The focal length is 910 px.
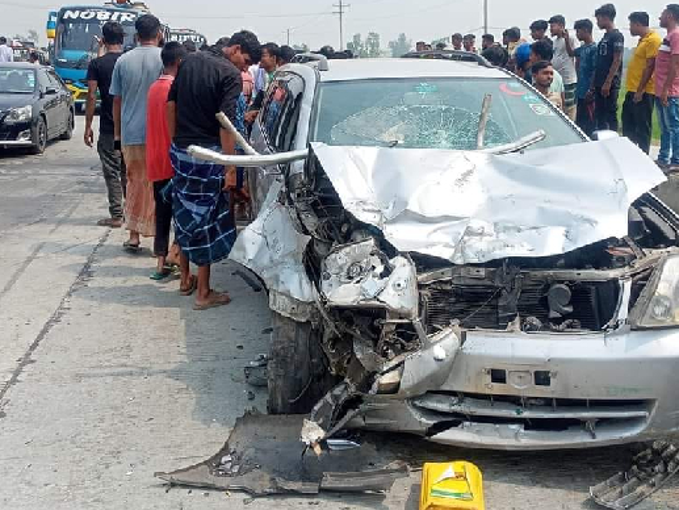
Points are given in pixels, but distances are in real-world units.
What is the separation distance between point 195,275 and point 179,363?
1996 millimetres

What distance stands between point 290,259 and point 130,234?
4.08 m

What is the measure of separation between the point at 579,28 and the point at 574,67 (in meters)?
1.09

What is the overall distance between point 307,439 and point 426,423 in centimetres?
47

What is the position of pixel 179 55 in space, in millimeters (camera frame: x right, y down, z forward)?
(-1163, -1445, 6627)

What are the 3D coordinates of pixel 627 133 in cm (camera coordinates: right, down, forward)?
(339, -143, 1075)

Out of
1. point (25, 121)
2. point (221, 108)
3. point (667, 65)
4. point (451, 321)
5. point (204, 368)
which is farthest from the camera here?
point (25, 121)

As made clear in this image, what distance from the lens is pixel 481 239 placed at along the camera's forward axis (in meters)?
3.97

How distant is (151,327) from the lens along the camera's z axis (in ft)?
19.2

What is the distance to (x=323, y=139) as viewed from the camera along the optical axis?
506 centimetres

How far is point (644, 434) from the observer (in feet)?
11.8

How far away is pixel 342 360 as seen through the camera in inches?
149

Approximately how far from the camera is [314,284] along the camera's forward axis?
3942mm

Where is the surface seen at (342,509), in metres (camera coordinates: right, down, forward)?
(0.01, 0.97, 3.51)

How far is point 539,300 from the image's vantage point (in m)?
3.93

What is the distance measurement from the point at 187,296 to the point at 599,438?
12.3ft

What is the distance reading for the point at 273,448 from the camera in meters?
3.89

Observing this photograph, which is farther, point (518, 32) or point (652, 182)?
point (518, 32)

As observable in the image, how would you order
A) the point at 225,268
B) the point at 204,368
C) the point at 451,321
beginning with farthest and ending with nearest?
the point at 225,268 → the point at 204,368 → the point at 451,321

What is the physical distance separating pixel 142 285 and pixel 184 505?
3.61 metres

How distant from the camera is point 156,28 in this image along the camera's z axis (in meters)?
7.47

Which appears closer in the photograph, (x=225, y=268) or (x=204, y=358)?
(x=204, y=358)

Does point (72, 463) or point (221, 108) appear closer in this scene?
point (72, 463)
